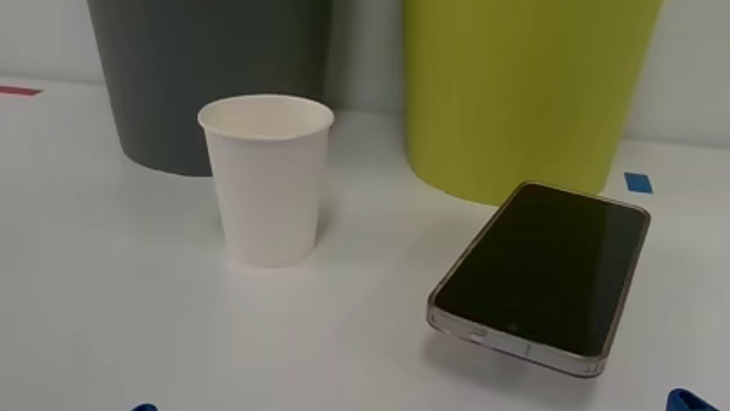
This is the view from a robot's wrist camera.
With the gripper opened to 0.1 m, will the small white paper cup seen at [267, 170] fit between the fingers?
Yes.
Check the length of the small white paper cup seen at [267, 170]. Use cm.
9.9 cm.
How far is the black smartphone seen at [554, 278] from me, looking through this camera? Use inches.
12.7 in.
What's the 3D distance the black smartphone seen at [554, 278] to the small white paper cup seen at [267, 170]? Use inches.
6.1 in.
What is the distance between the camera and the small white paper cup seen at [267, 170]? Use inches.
13.8 in.
